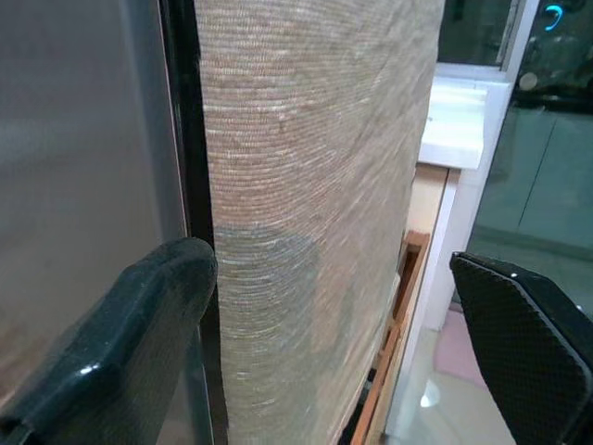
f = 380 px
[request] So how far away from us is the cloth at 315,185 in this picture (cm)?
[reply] It's 13.5 cm away.
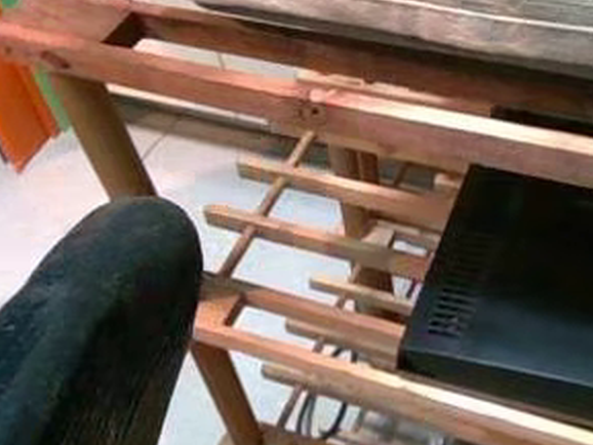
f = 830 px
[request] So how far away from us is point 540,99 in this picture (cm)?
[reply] It's 28.1 cm away.
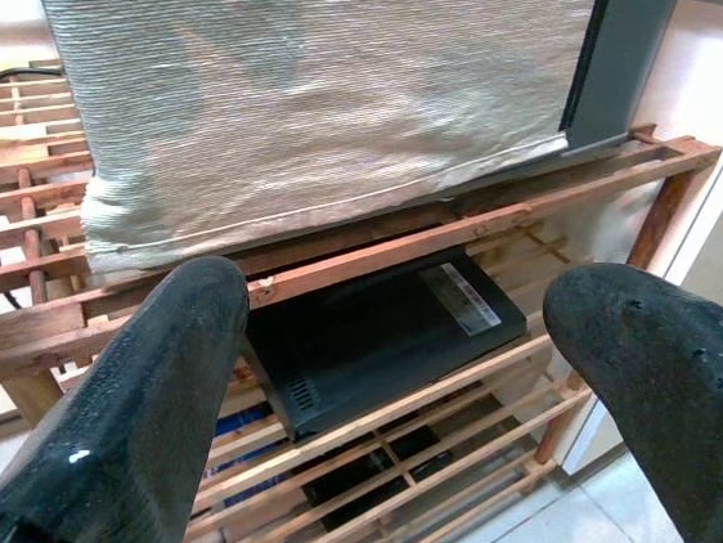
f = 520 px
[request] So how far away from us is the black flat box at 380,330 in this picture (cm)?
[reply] It's 48.1 cm away.
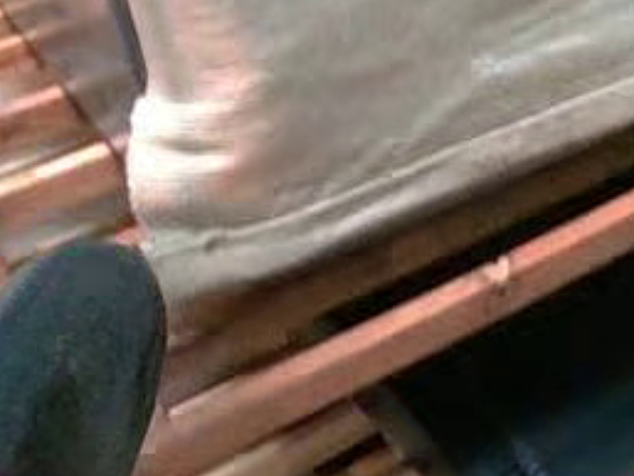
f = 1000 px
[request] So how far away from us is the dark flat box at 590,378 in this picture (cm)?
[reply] It's 42.6 cm away.
